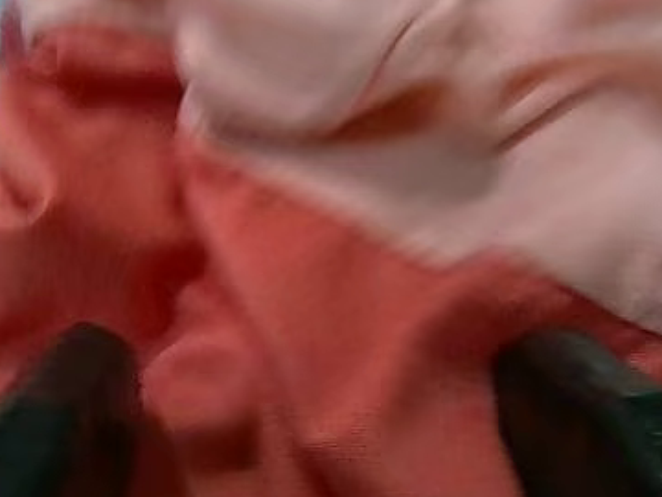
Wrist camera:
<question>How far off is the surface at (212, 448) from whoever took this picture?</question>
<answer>10.3 centimeters</answer>
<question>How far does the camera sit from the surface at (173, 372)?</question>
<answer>11.1 centimeters</answer>
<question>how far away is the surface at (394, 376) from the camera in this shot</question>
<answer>9.1 centimeters</answer>
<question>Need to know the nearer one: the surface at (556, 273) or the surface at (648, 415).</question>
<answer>the surface at (648, 415)</answer>
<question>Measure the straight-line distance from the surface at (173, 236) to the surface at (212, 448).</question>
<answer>3.1 centimeters</answer>
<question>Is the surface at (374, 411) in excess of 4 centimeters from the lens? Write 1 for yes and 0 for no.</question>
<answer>1</answer>
